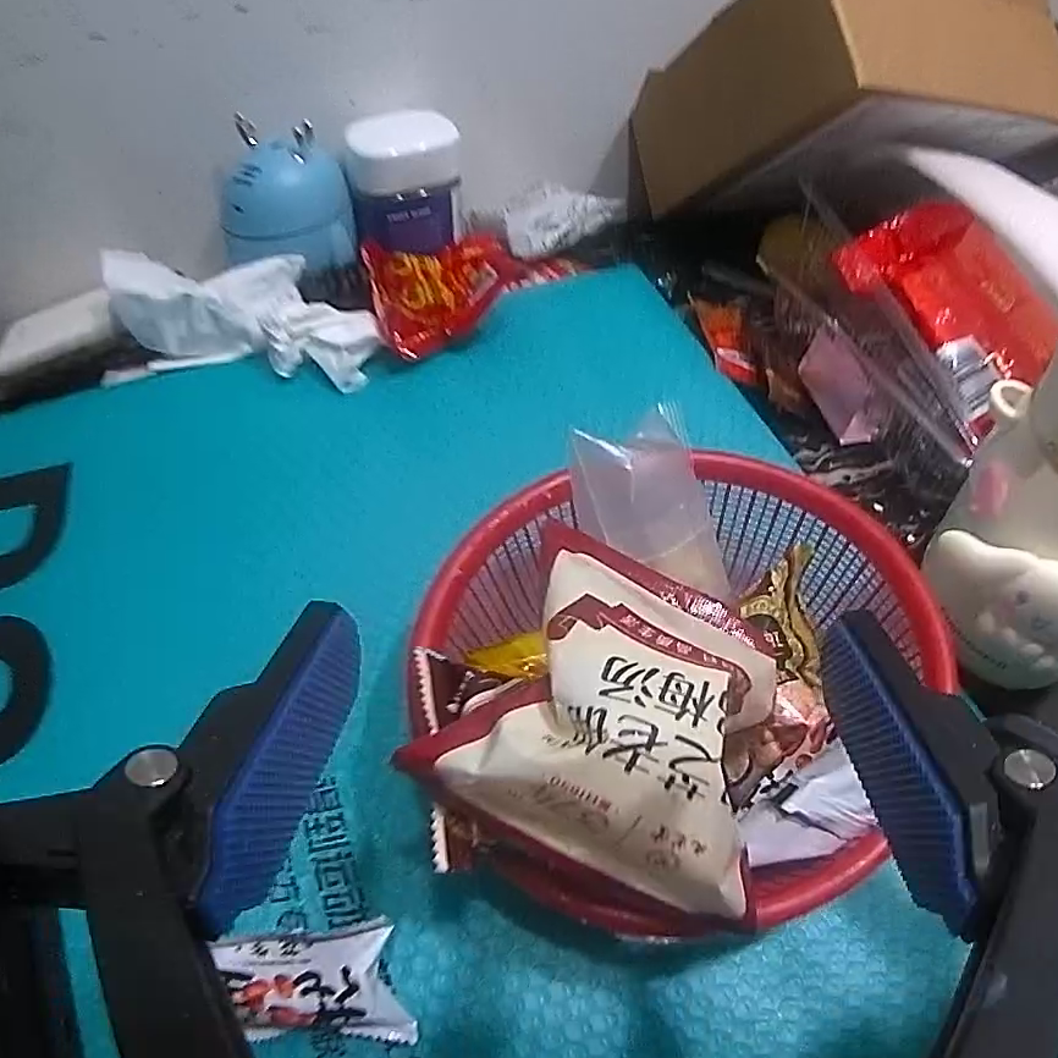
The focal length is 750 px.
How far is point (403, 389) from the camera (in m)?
0.402
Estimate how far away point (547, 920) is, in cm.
21.3
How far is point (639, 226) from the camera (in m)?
0.568
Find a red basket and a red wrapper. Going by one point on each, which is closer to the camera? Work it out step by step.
Red basket: at (488, 596), depth ≈ 26.3 cm
Red wrapper: at (426, 299), depth ≈ 41.4 cm
Depths: 26.3 < 41.4
Closer to the camera: red basket
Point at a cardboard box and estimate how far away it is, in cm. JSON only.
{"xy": [902, 28], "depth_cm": 33.4}
